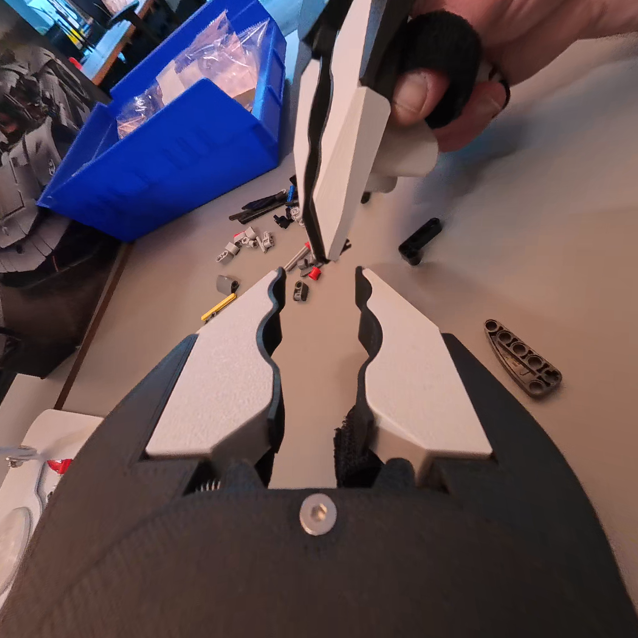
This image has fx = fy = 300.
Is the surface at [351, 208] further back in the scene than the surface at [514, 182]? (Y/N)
N.
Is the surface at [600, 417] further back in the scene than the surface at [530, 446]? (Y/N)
Y.
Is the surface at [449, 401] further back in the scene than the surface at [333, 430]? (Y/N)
N.
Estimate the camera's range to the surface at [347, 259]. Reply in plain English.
I'd estimate 0.224 metres.
